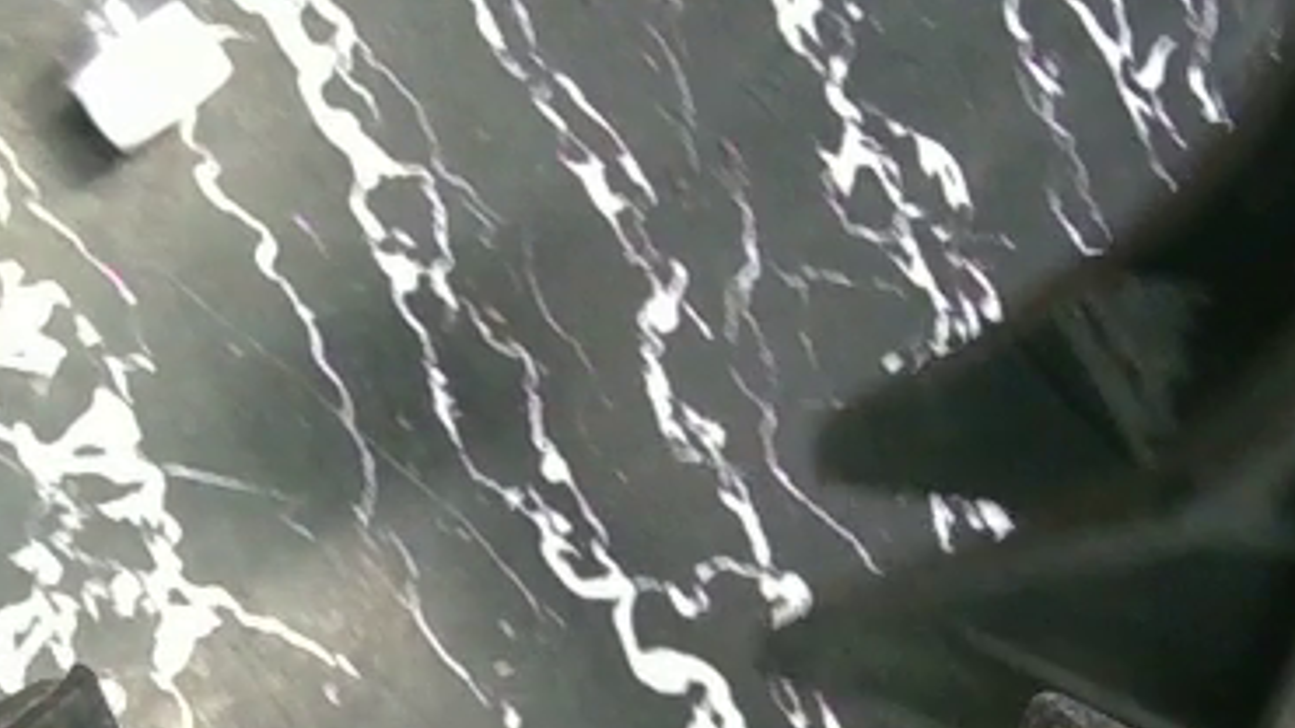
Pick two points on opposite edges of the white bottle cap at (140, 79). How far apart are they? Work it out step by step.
Physical span ≈ 3.3 cm
Endpoints: (89, 118), (209, 28)
Span in pixels = √((209 − 89)² + (118 − 28)²) = 150 px
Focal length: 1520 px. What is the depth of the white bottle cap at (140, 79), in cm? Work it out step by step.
Depth = focal length × physical span ÷ span in pixels = 1520 × 3.3 ÷ 150 = 33.4 cm
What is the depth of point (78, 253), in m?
0.360
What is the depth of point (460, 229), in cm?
40.7
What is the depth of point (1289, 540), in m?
0.197
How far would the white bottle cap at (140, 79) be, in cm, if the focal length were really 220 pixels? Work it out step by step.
Depth = focal length × physical span ÷ span in pixels = 220 × 3.3 ÷ 150 = 4.8 cm
